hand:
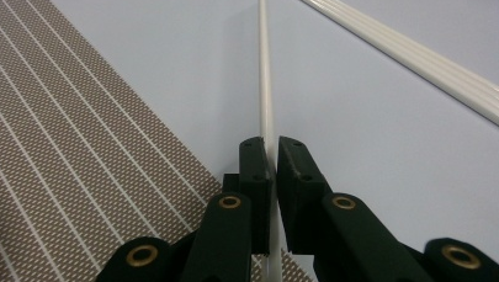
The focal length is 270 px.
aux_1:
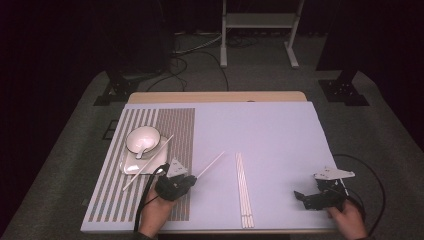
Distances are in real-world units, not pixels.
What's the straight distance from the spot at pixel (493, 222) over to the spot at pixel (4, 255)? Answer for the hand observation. 0.229 m
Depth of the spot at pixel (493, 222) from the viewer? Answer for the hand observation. 0.136 m
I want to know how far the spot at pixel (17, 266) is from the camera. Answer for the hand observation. 0.110 m
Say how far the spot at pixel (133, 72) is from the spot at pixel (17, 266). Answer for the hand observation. 0.115 m
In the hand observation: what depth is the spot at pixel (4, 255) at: 0.112 m
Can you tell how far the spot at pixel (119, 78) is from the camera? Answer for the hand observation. 0.164 m
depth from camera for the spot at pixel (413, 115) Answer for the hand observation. 0.166 m
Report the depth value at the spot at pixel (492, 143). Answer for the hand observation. 0.160 m
